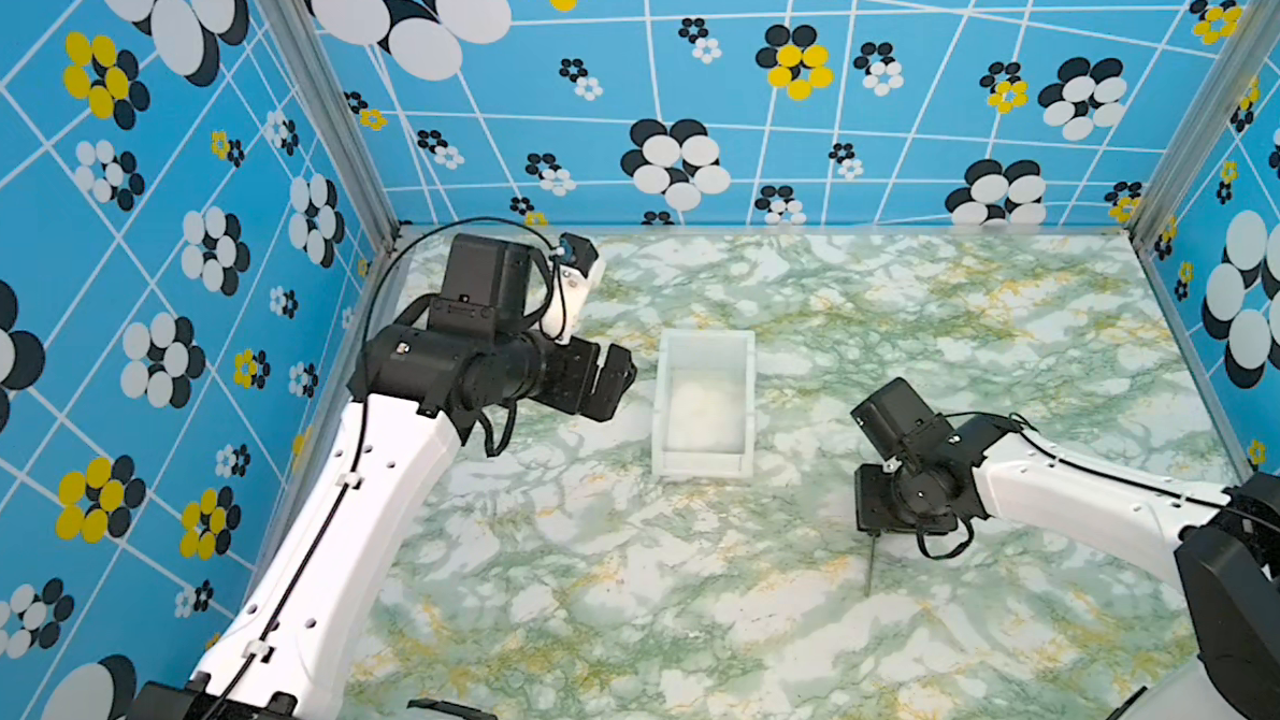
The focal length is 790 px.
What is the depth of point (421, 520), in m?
0.933
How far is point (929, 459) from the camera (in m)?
0.672
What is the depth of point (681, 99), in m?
1.098
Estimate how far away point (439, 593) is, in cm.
88.1
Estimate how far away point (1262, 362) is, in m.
0.996
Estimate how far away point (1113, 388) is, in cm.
104.4
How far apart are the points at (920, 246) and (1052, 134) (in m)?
0.243
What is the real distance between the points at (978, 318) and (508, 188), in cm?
72.6
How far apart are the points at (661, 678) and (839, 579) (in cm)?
22.1
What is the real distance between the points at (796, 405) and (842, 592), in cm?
24.5
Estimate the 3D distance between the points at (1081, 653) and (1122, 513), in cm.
40.5
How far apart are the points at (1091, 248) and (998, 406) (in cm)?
33.7
